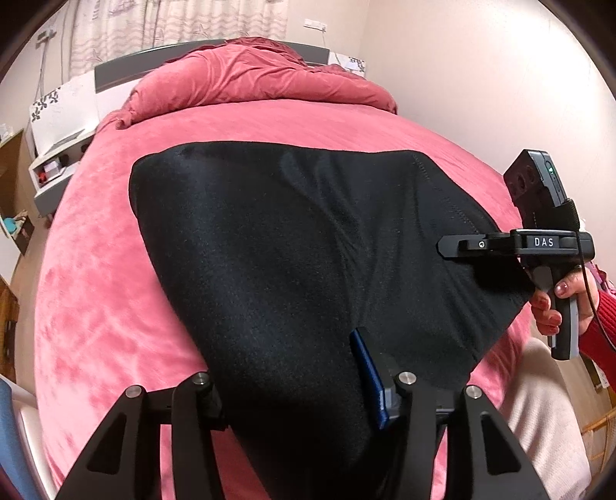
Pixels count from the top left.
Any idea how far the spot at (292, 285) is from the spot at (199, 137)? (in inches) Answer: Roughly 22.4 in.
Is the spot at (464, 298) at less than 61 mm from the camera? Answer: no
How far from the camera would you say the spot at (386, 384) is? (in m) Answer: 0.070 m.
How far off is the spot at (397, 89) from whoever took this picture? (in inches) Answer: That's 63.6 in.
